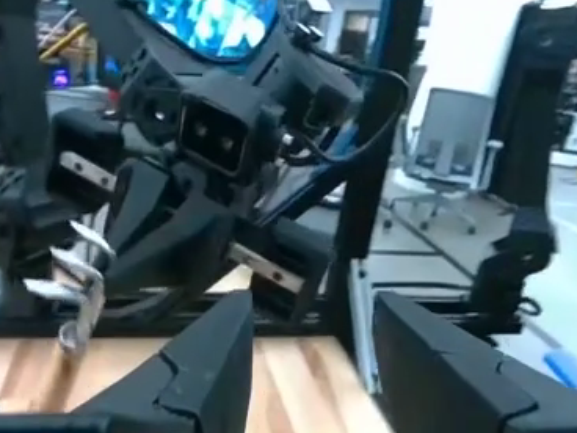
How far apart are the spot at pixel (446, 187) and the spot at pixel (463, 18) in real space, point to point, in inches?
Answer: It's about 45.9 inches.
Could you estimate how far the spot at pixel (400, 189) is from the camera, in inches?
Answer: Depth: 147.2 inches.
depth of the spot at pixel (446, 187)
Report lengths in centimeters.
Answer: Its depth is about 369.1 centimeters.
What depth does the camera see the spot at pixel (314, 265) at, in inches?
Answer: 11.4 inches or so.
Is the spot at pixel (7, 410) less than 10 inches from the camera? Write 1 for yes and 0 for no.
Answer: 0
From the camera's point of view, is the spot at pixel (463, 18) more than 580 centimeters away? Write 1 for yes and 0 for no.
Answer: 0
